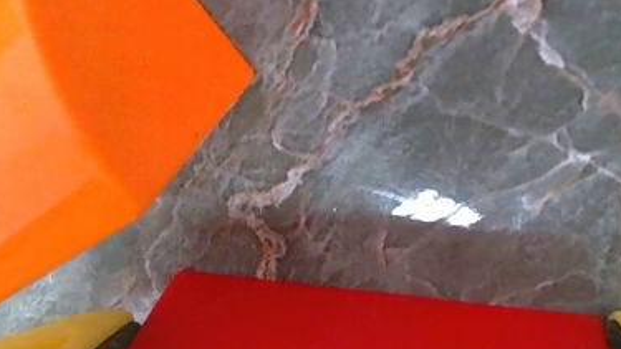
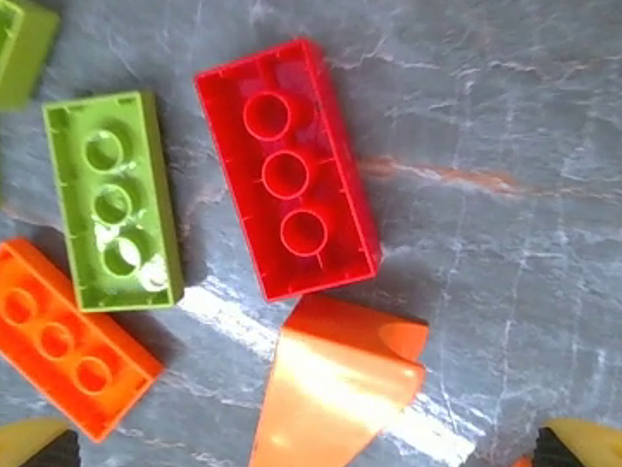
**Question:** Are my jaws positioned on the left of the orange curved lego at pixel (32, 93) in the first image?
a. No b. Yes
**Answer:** a

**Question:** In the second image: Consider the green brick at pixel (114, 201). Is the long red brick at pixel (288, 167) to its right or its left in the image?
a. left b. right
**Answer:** b

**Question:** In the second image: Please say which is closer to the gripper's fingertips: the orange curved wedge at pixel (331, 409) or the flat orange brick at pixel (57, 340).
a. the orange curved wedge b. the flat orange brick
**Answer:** a

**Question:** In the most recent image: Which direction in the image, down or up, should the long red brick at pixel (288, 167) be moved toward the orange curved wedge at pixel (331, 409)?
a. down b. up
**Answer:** a

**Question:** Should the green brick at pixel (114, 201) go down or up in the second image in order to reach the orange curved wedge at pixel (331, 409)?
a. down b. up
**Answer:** a

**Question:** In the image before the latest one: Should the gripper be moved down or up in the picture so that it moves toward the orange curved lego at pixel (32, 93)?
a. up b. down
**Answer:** a

